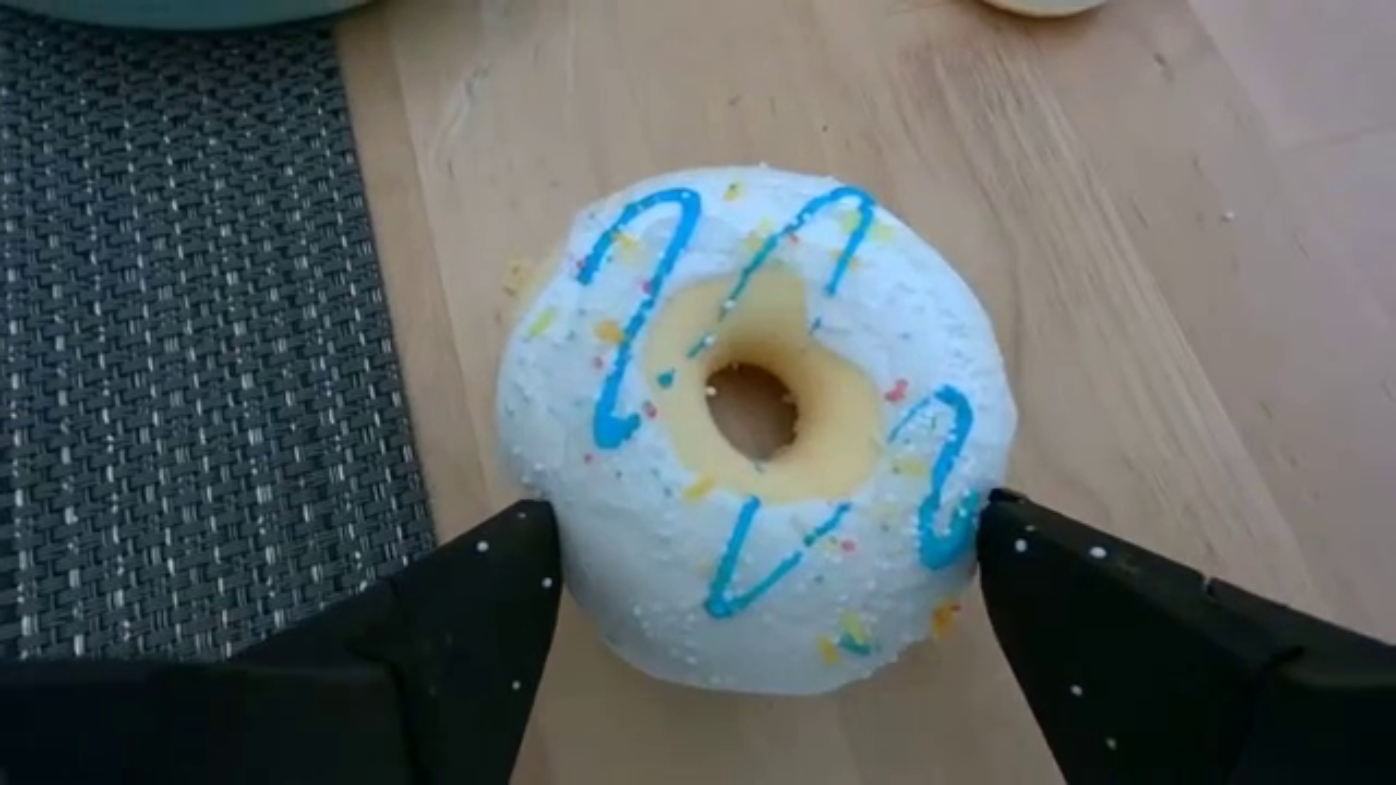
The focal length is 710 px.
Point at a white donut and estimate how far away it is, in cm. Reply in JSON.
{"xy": [764, 574], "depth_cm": 8.9}
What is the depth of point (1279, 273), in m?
0.14
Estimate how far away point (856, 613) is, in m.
0.09
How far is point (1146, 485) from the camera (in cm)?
12.5
